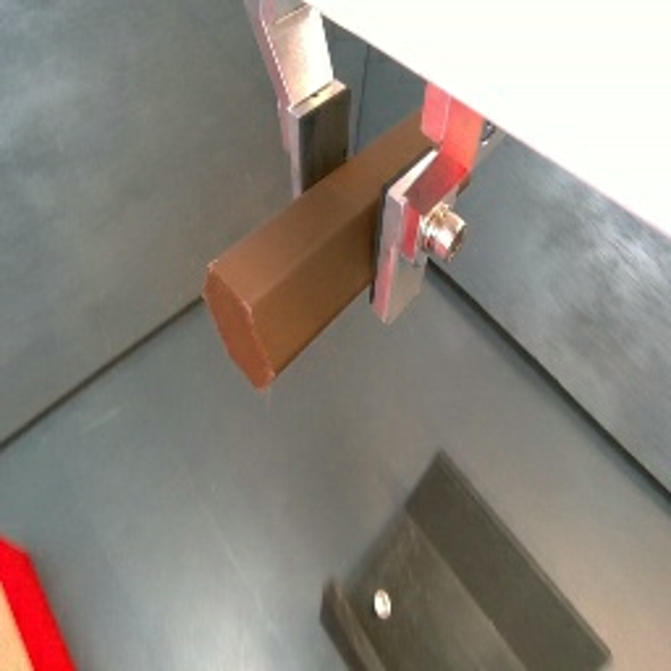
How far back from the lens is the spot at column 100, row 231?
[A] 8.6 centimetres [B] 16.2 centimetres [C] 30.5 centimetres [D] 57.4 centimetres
C
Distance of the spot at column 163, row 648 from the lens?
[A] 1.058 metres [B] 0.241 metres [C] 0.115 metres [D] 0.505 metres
B
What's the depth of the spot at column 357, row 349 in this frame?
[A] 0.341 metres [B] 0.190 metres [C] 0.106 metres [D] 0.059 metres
A
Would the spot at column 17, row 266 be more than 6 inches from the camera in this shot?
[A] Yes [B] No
A
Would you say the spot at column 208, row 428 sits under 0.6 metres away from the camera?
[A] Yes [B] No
A
